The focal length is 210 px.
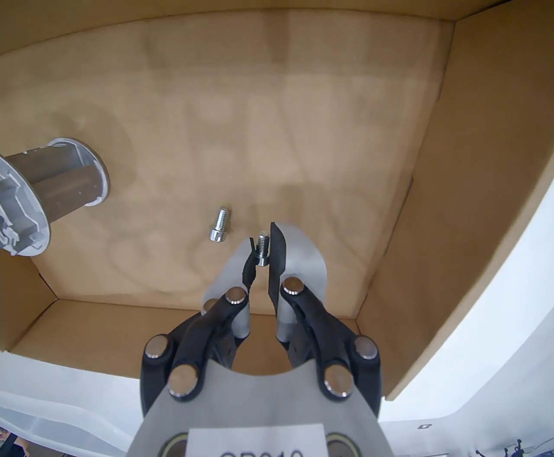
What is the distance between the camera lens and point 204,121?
0.390ft

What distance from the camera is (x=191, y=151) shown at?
0.13m

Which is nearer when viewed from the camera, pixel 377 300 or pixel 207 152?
pixel 207 152

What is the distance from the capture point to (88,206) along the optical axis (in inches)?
5.90

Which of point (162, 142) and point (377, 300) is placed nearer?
point (162, 142)

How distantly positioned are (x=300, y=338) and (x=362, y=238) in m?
0.10

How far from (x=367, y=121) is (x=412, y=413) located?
1.396ft

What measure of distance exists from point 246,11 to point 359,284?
19.3 cm

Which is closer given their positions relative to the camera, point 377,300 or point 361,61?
point 361,61

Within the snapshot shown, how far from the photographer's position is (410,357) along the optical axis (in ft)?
0.40

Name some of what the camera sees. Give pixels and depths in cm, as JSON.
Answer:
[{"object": "small bolt", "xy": [262, 242], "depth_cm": 12.1}, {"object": "brown box", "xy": [303, 129], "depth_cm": 11.9}]

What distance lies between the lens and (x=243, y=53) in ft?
0.33

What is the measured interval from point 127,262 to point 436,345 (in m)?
0.22

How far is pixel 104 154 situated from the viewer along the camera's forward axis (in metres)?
0.13

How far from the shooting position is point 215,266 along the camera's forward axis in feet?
0.56

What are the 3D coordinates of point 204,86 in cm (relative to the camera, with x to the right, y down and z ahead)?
(-3.7, -7.7, 11.0)

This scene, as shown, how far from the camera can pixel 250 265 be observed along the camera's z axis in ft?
0.36

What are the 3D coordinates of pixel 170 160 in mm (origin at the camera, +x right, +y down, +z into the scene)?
(-64, -43, 131)
